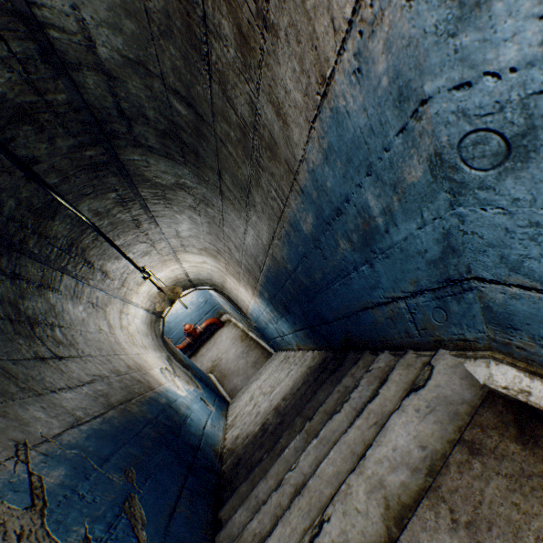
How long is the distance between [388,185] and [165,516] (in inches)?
84.9

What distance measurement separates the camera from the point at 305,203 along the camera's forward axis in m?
1.50

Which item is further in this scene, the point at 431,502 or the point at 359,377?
the point at 359,377

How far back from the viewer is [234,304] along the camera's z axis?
6453mm

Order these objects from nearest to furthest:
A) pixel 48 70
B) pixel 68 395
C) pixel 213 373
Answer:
pixel 48 70
pixel 68 395
pixel 213 373

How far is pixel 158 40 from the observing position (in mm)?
1242

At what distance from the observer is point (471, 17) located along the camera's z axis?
1.88 feet

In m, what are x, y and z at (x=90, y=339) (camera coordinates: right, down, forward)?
(-1.77, 0.66, 2.86)

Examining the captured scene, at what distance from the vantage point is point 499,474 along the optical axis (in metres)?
1.09

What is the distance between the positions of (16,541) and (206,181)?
202 centimetres

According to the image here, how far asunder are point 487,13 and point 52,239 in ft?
8.52

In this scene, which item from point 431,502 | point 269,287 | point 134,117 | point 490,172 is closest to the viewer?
point 490,172

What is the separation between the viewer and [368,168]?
103 centimetres

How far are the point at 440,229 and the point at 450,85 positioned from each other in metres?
0.46

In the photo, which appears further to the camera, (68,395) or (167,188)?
(167,188)

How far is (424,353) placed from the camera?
168cm

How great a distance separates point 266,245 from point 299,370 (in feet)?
6.83

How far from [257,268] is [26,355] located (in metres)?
1.95

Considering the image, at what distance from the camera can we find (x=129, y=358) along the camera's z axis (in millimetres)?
3554

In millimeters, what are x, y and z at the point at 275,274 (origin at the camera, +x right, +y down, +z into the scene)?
(34, 26, 2769)

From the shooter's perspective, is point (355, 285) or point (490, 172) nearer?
point (490, 172)

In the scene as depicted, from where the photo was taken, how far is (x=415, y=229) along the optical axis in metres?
1.08

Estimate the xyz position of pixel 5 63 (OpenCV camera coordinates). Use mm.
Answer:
(-1128, -881, 1239)
